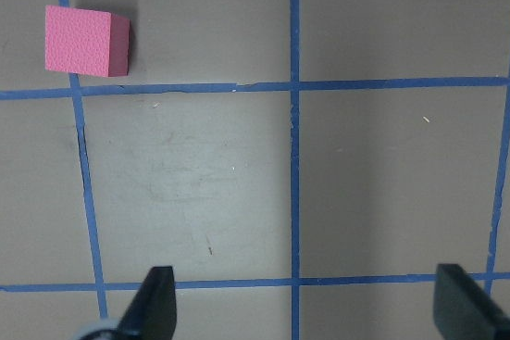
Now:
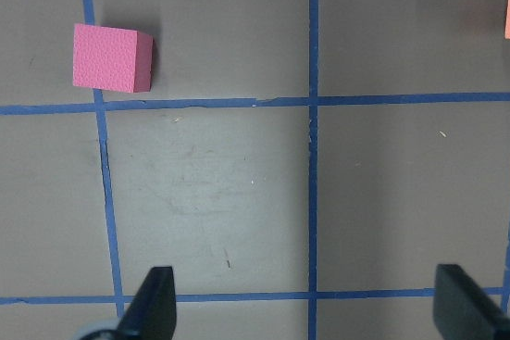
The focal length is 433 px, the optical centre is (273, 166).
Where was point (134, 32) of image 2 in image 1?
[108, 15]
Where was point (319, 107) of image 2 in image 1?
[301, 92]
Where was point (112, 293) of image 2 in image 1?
[93, 280]
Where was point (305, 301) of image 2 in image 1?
[289, 287]
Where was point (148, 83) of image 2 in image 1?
[125, 68]
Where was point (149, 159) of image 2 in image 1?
[128, 146]
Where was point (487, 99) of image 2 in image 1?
[471, 84]
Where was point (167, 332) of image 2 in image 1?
on the gripper
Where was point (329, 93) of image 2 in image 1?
[310, 77]
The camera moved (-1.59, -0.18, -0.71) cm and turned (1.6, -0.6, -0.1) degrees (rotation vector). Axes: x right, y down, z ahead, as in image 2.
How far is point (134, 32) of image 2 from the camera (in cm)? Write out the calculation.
In image 1: (108, 15)
Lens distortion: small
Corrected for the turn = (108, 15) rotated by (-1.6, 0.6, 0.1) degrees = (115, 29)
Shift in x = 115 - 134 = -19 px
Pixels from centre = 115 - 273 = -158 px
Depth = (focal length * move right - pixels from centre * move ahead) / shift = (433 * (-1.59) - (-158) * (-0.71)) / (-19) = (-688.47 - 112.18) / (-19) = -800.65 / (-19) = 42.1 cm
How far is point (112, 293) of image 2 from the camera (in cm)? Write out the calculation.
In image 1: (93, 280)
Lens distortion: small
Corrected for the turn = (93, 280) rotated by (-1.6, 0.6, 0.1) degrees = (97, 292)
Shift in x = 97 - 112 = -15 px
Pixels from centre = 97 - 273 = -176 px
Depth = (focal length * move right - pixels from centre * move ahead) / shift = (433 * (-1.59) - (-176) * (-0.71)) / (-15) = (-688.47 - 124.96) / (-15) = -813.43 / (-15) = 54.2 cm
